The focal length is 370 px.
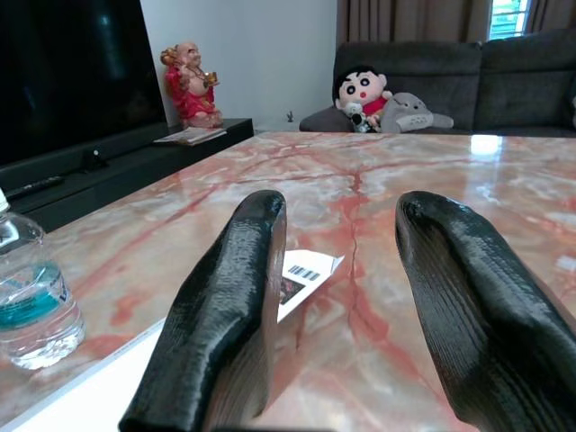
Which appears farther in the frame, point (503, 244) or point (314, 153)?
point (314, 153)

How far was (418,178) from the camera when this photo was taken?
565 millimetres

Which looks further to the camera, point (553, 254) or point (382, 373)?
point (553, 254)

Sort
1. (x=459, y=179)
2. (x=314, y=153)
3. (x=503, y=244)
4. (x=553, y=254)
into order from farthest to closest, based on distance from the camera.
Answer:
(x=314, y=153)
(x=459, y=179)
(x=553, y=254)
(x=503, y=244)

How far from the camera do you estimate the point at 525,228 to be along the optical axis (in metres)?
0.40

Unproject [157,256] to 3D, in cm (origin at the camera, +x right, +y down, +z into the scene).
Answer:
(-14.7, 5.4, 41.1)

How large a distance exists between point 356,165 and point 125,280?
428mm

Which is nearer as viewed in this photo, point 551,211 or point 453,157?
point 551,211

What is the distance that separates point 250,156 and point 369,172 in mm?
273

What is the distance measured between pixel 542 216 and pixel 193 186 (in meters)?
0.50

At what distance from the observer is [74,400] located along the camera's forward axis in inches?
7.88

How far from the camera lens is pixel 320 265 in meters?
0.30

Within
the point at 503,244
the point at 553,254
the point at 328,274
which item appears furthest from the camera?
the point at 553,254

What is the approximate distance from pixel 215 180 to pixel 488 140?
545 mm

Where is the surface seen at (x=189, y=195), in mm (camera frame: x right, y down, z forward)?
(-156, -20, 579)

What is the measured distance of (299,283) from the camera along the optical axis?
11.15 inches

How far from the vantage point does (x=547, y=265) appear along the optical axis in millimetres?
335

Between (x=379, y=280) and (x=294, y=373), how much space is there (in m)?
0.13

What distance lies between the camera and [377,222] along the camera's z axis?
17.24 inches

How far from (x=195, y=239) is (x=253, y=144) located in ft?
1.52

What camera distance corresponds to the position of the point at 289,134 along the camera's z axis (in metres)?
0.93

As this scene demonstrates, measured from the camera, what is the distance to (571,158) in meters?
0.60

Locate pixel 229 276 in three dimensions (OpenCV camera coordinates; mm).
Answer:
(-10, 12, 61)
